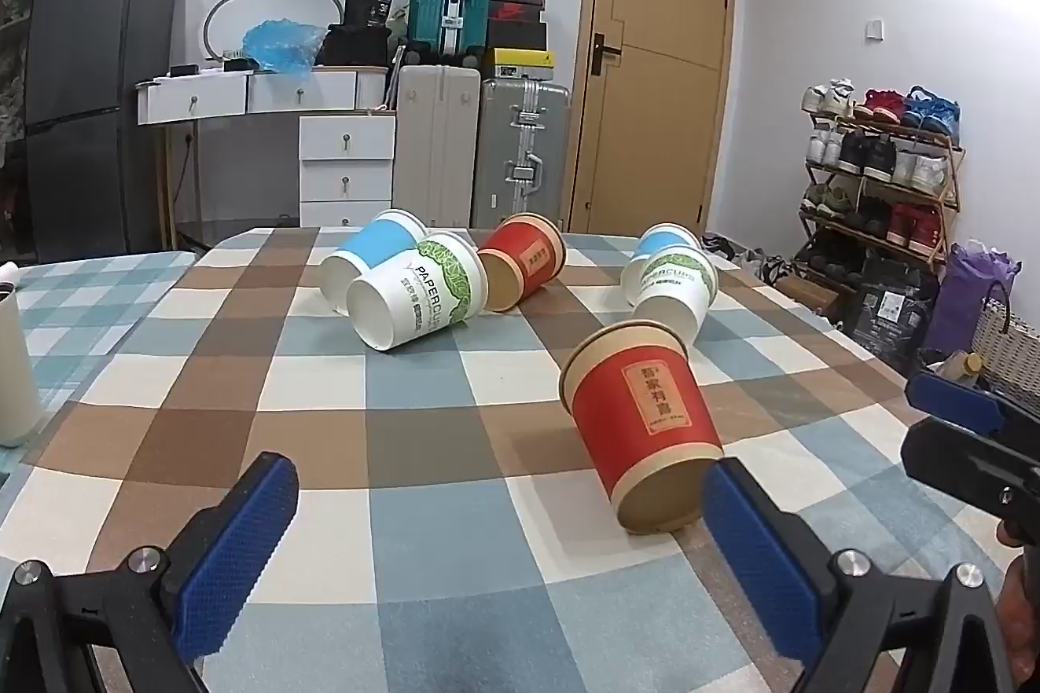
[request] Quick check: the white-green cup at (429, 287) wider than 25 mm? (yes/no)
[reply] yes
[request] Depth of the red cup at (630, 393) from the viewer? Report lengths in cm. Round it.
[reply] That's 21 cm.
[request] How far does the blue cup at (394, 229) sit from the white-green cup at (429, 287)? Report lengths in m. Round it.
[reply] Roughly 0.09 m in a straight line.
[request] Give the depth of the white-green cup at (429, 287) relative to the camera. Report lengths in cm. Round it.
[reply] The camera is 33 cm from the white-green cup at (429, 287).
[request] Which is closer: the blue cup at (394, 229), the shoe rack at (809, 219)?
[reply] It looks like the blue cup is nearer.
